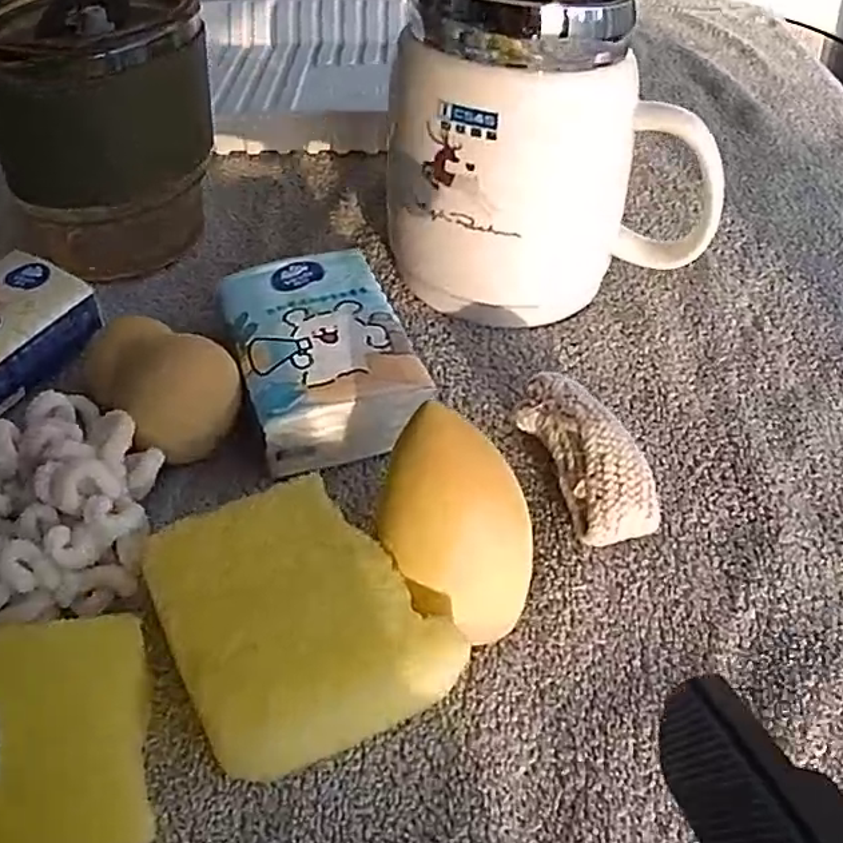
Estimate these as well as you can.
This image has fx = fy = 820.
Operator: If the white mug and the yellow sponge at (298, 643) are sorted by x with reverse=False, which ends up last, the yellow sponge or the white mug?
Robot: the white mug
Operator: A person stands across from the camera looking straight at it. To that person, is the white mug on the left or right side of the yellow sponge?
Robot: left
